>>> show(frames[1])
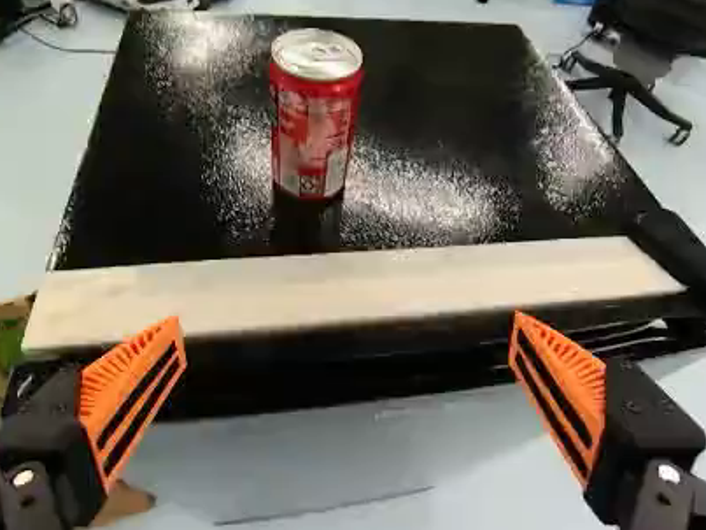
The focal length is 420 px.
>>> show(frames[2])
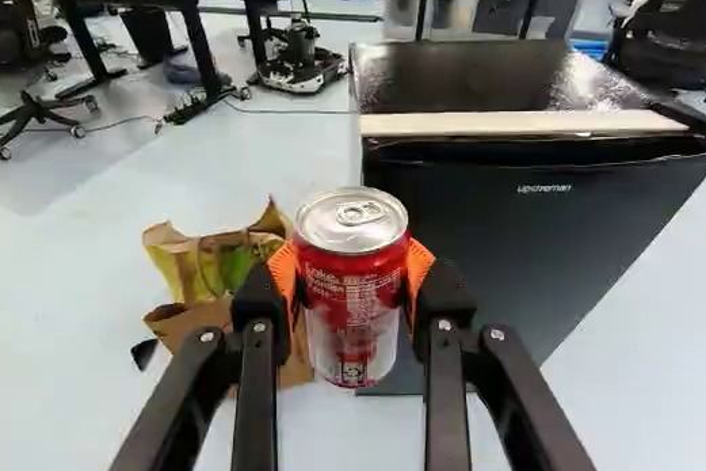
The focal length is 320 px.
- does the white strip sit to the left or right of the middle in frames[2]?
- right
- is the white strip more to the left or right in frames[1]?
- left
